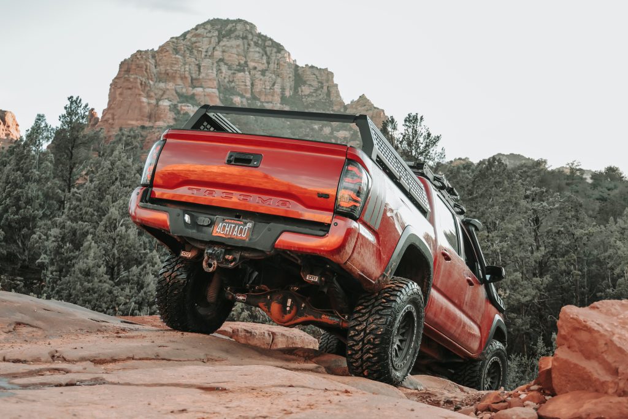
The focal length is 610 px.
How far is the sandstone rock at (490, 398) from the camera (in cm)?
386.3
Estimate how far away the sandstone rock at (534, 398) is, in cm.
366.1
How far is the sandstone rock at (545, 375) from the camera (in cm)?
387.5
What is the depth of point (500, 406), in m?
3.715
